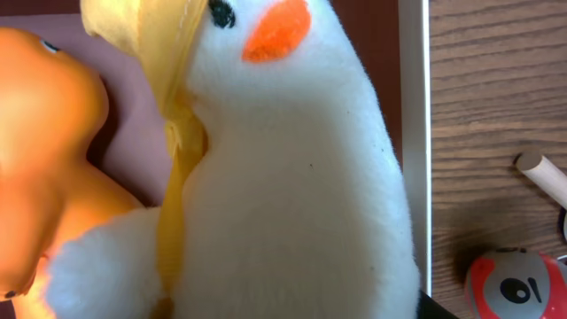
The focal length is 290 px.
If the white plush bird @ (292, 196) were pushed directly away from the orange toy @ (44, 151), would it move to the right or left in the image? right
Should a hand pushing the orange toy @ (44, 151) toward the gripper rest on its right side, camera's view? no
